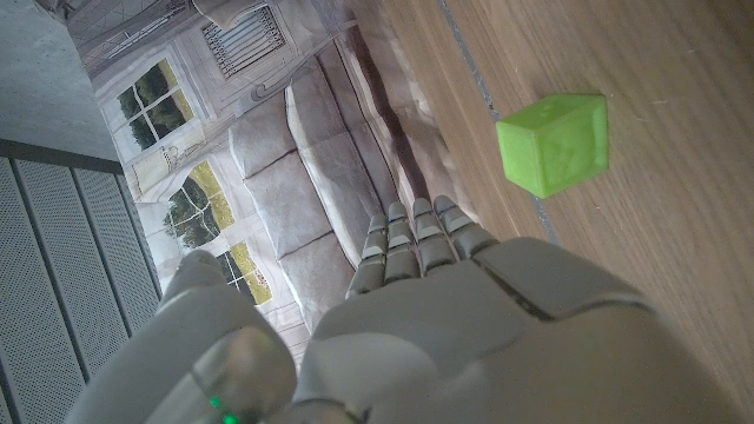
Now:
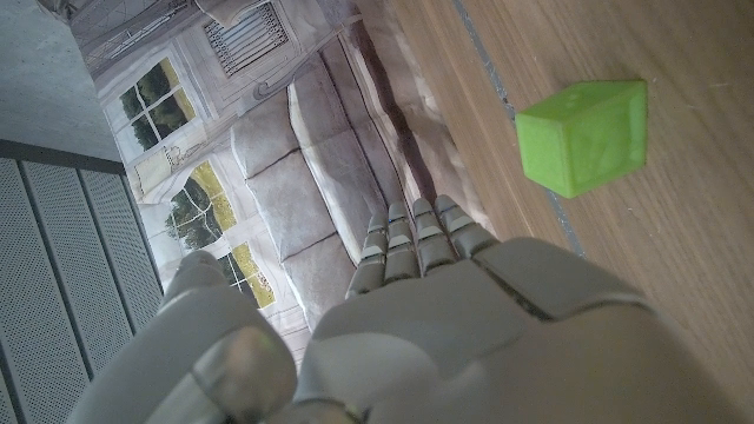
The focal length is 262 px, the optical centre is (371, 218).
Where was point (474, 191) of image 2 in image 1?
[464, 191]
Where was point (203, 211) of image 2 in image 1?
[201, 210]
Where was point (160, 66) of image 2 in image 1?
[159, 67]
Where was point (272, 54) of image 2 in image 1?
[270, 57]
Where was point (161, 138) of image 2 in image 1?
[159, 138]
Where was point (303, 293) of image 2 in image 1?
[299, 290]
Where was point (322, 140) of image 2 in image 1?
[318, 142]
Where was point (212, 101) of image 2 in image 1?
[210, 102]
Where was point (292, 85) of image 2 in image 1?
[290, 87]
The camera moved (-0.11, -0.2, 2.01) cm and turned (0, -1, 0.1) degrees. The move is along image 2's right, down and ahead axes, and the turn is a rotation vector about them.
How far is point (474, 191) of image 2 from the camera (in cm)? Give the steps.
Same point in image 1: (464, 191)
Lens distortion: small
With the camera's turn undone = (464, 191) rotated by (0, 1, -0.1) degrees = (469, 191)
Disparity in x = 469 − 474 = -5 px, too small to triangulate
Depth ≈ 57.0 cm
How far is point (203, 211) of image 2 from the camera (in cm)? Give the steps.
Same point in image 1: (201, 210)
Lens distortion: small
With the camera's turn undone = (201, 210) rotated by (0, 1, -0.1) degrees = (207, 210)
Disparity in x = 207 − 203 = 4 px, too small to triangulate
Depth ≈ 66.0 cm
